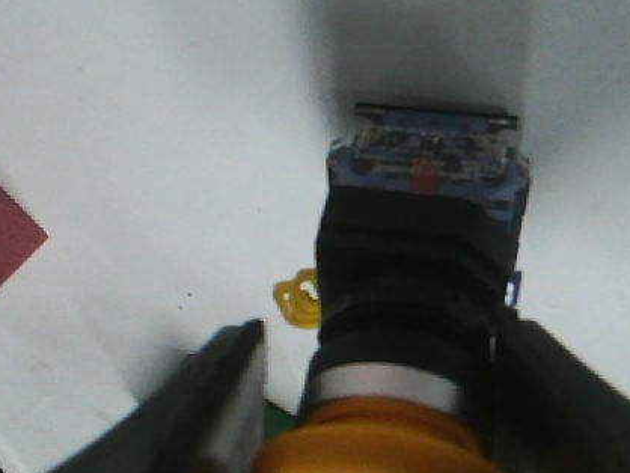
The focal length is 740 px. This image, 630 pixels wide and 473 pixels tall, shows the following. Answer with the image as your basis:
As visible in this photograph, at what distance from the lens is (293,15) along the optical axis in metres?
0.143

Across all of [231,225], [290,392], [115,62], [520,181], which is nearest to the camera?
[520,181]

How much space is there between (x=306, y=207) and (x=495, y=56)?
0.201 feet

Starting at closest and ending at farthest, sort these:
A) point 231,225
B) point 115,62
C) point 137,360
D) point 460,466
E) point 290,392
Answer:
point 460,466 → point 115,62 → point 231,225 → point 290,392 → point 137,360

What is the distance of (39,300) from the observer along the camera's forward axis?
0.247 metres

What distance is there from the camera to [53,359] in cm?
26.9

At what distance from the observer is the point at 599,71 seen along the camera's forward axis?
0.412 ft

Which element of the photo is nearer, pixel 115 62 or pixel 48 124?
pixel 115 62

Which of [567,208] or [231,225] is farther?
[231,225]

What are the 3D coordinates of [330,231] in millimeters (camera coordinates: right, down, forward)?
(3, -1, 117)

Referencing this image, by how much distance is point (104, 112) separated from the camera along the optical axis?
181mm

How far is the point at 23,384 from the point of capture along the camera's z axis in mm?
291

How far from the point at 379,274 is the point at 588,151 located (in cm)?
5.2

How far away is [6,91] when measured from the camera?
0.620 ft

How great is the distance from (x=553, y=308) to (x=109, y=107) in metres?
0.114

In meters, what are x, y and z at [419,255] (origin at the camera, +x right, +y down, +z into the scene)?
(0.016, 0.003, 0.111)

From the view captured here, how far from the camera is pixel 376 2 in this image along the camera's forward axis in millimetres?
134

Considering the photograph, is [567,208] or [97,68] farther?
[97,68]

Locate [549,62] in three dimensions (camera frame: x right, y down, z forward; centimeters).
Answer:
(4.2, -3.1, 12.8)

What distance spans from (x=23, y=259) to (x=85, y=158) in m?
0.036

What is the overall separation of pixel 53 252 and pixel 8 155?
0.034 m

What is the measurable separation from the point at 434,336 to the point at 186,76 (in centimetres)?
9.0

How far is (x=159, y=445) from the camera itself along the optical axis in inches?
3.33
